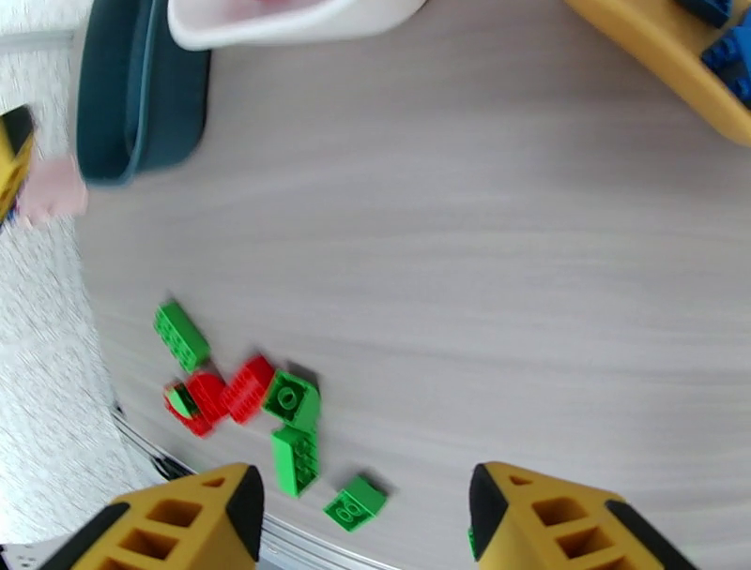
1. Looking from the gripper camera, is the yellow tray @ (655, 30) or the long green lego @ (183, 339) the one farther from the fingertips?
The long green lego
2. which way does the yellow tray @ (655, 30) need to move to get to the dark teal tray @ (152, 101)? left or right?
Left
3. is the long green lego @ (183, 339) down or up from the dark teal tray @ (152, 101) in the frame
Down
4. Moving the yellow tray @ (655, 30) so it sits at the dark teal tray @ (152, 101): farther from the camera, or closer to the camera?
Farther
